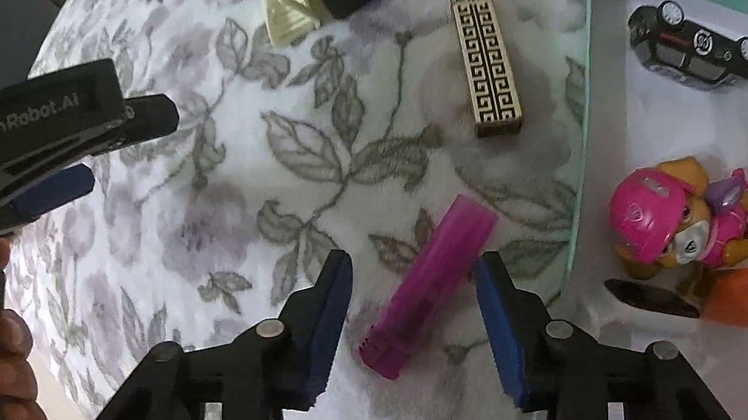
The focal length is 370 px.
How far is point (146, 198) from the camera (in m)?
0.19
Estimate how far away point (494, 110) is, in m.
0.15
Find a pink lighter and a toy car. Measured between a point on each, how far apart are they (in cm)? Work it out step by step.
Pink lighter: at (405, 322), depth ≈ 13.6 cm
Toy car: at (671, 45), depth ≈ 12.4 cm
Difference in the image plane ≈ 16.2 cm
Depth difference = 13.6 - 12.4 = 1.2 cm
Total distance = sqrt(difference in the image plane^2 + depth difference^2) = sqrt(16.2^2 + 1.2^2) = 16.2 cm
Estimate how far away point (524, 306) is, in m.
0.09
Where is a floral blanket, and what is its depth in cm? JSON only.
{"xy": [342, 139], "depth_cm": 17.5}
